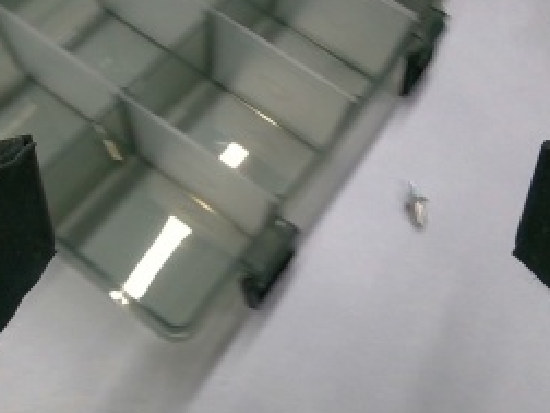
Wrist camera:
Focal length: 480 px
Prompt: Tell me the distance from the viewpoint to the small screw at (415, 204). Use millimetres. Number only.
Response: 201

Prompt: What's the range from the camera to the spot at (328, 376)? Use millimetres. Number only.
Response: 170

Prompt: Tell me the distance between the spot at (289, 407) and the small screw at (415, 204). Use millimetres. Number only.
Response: 96

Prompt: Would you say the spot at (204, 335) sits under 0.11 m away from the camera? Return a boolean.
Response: false

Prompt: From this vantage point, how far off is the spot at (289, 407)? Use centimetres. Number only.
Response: 16

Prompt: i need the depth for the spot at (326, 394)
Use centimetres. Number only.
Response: 17

